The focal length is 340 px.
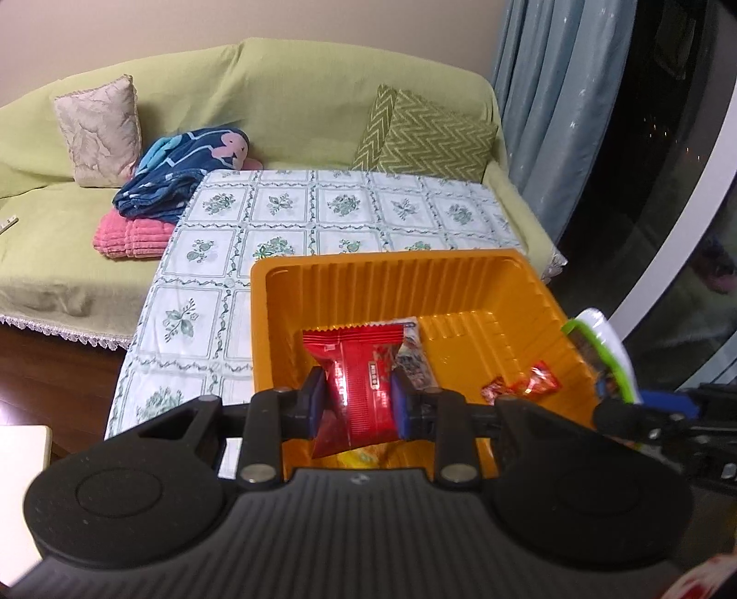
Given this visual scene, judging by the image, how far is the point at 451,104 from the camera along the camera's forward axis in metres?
1.02

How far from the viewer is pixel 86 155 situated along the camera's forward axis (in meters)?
0.90

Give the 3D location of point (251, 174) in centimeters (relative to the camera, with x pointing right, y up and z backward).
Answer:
(-16.8, 18.2, -49.6)

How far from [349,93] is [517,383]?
3.385 ft

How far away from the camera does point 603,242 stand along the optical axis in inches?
43.49

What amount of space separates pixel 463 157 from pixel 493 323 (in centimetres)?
81.9

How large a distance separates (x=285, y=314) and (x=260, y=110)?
3.240 ft

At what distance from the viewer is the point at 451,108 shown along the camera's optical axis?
3.371ft

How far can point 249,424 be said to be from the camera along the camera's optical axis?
81mm

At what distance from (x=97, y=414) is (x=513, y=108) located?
1814mm

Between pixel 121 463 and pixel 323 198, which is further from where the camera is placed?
pixel 323 198

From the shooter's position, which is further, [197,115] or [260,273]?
[197,115]

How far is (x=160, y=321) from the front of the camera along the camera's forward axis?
11.52 inches

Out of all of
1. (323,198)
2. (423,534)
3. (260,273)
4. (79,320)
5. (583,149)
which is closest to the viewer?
(423,534)

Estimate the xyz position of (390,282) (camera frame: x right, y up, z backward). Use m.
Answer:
(0.028, 0.009, -0.312)

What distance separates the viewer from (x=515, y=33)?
0.88 metres

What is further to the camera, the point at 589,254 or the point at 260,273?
the point at 589,254

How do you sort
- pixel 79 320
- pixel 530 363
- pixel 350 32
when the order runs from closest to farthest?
pixel 530 363, pixel 79 320, pixel 350 32

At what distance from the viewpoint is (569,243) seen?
1.22m

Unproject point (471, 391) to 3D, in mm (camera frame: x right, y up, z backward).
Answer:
(102, -92, -293)

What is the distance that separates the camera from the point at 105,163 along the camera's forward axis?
925 millimetres

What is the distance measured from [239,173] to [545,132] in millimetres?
932

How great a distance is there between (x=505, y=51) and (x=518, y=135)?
365 mm
